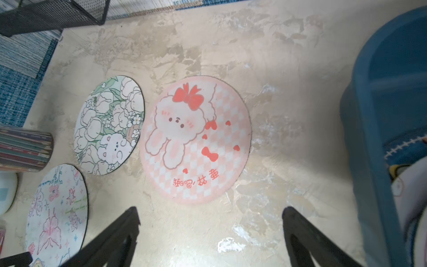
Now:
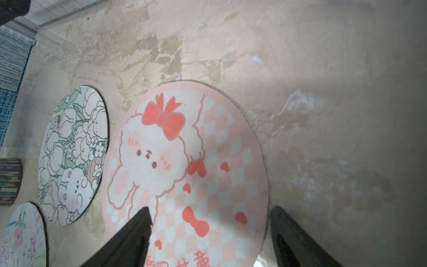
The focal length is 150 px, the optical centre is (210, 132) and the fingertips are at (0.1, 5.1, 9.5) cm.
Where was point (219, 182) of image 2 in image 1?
[224, 131]
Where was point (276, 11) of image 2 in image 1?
[258, 41]
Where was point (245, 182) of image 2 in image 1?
[239, 129]
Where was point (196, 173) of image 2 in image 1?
[211, 128]
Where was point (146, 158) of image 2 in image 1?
[176, 122]
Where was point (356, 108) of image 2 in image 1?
[293, 92]
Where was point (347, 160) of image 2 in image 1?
[287, 115]
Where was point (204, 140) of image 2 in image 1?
[216, 109]
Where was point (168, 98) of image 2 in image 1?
[192, 86]
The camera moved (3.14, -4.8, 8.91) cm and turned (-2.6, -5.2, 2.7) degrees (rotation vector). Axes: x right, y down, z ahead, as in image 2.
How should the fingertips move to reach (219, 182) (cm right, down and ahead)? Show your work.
Match in image 1: (224, 131)
Lens distortion: small
With the camera's turn undone = (224, 131) rotated by (2.6, 5.2, -2.7) degrees = (238, 123)
Disparity in y = 123 − 182 = -59 px
Pixels from centre = 123 − 132 = -9 px
Depth = (focal length × move down − pixels from centre × move ahead) ÷ disparity = (150 × (-4.8) − (-9) × 8.91) ÷ (-59) = (-720 − (-80.19)) ÷ (-59) = -639.81 ÷ (-59) = 10.8 cm
Right of the camera ≈ 0.6 cm
Down from the camera ≈ 3.4 cm
From the fingertips = (right, down, depth) − fingertips = (0.6, 3.4, 10.8) − (0.1, 5.1, 9.5) = (0.5, -1.7, 1.3) cm
If I closed now, would that point be between the fingertips? no
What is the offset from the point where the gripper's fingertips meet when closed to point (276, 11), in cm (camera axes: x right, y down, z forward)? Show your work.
Match in image 1: (258, 41)
Lens distortion: small, but non-square pixels can throw off triangulation
Estimated depth ≈ 12.1 cm
Right of the camera ≈ 5.3 cm
Down from the camera ≈ -9.1 cm
From the fingertips = (right, down, depth) − fingertips = (5.3, -9.1, 12.1) − (0.1, 5.1, 9.5) = (5.2, -14.2, 2.6) cm
If I closed now, would that point be between the fingertips? no
